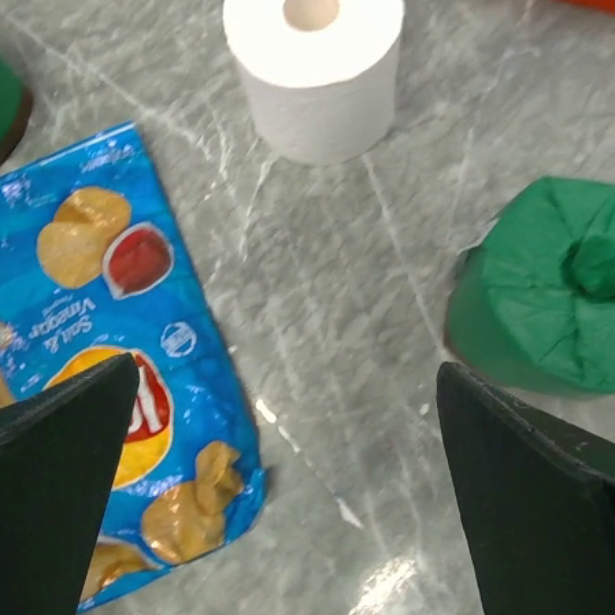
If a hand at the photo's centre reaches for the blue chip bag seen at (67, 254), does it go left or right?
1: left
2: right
1
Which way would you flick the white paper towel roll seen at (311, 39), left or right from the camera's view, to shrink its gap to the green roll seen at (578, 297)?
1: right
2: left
1
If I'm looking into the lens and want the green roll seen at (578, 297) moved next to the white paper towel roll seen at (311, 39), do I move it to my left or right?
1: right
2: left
1
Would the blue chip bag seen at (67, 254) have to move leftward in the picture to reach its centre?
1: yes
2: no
2
